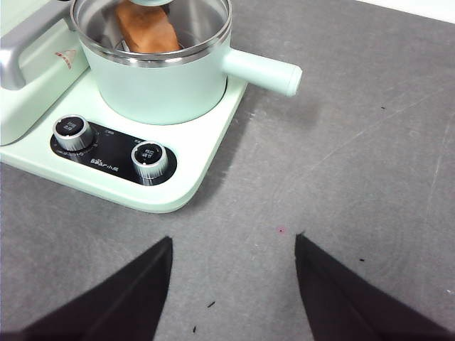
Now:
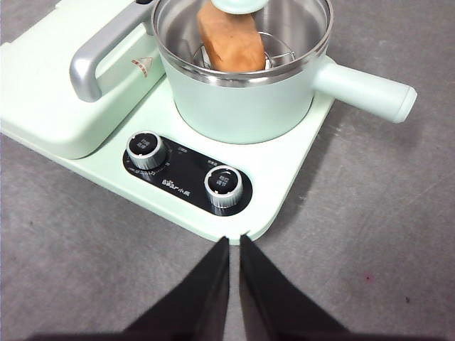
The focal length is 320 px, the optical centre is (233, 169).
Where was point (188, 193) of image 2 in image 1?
[116, 169]
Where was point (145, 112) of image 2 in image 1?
[71, 101]
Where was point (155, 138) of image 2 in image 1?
[81, 120]
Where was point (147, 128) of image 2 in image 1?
[73, 113]
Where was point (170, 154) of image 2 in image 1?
[98, 137]
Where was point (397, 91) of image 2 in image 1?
[286, 69]
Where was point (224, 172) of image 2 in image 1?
[149, 146]
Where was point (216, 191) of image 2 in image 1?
[143, 163]
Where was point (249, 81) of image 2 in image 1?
[165, 61]
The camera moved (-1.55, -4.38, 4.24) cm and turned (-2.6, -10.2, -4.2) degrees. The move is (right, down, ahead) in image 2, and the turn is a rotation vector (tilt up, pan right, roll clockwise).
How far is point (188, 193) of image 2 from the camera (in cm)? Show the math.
Match in image 1: (116, 169)
Lens distortion: small
Without the rotation = (116, 169) rotated by (2.6, 10.2, 4.2) degrees = (178, 149)
Parallax in y = 149 - 193 = -44 px
Pixels from centre = 149 - 169 = -20 px
Depth = (focal length * move down - pixels from centre * move ahead) / parallax = (320 * (-4.38) - (-20) * 4.24) / (-44) = (-1401.6 - (-84.8)) / (-44) = -1316.8 / (-44) = 29.9 cm
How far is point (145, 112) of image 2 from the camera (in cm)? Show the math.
Match in image 1: (71, 101)
Lens distortion: small
Without the rotation = (71, 101) rotated by (2.6, 10.2, 4.2) degrees = (141, 82)
Parallax in y = 82 - 112 = -30 px
Pixels from centre = 82 - 169 = -87 px
Depth = (focal length * move down - pixels from centre * move ahead) / parallax = (320 * (-4.38) - (-87) * 4.24) / (-30) = (-1401.6 - (-368.88)) / (-30) = -1032.72 / (-30) = 34.4 cm
